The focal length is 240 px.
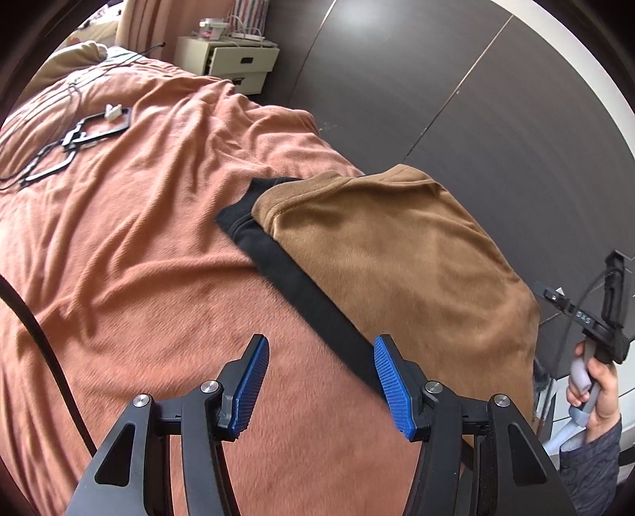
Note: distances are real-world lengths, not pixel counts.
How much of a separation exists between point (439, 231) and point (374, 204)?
8.9 centimetres

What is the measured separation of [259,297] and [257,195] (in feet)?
0.311

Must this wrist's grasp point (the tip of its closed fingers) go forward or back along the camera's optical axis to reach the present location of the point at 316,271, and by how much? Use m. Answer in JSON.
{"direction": "forward", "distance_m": 0.033}

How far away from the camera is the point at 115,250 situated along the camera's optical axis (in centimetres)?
14.4

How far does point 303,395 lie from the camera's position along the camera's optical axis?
0.150 metres

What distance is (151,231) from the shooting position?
0.165m

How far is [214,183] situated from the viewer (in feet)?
0.706

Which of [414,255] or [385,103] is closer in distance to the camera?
[414,255]

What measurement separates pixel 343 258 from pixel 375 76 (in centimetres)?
108.0

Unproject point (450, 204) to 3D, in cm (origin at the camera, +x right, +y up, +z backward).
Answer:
(18.0, 9.8, -28.9)

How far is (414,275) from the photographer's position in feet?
0.649

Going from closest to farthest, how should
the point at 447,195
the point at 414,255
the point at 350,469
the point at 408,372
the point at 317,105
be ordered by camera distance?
1. the point at 408,372
2. the point at 350,469
3. the point at 414,255
4. the point at 447,195
5. the point at 317,105

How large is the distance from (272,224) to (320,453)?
0.169 meters

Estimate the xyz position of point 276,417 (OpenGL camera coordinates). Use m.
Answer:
(-0.027, -0.091, -0.136)

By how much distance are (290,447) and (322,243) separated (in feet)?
0.473

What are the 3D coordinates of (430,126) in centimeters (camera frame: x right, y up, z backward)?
(46.9, 62.8, -81.3)

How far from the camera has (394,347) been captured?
103 millimetres

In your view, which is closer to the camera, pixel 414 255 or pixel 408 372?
pixel 408 372

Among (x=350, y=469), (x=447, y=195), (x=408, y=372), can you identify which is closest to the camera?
(x=408, y=372)

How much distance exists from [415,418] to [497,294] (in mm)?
240

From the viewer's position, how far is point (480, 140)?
71.6 centimetres

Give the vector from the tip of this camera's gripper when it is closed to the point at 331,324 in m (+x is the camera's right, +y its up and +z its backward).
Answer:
(0.009, 0.001, -0.033)

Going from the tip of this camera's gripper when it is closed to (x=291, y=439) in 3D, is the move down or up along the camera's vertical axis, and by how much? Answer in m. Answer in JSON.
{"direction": "down", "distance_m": 0.071}

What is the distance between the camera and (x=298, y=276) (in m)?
0.170

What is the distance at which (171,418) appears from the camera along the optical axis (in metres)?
0.062

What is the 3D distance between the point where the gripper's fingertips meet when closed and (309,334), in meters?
0.045
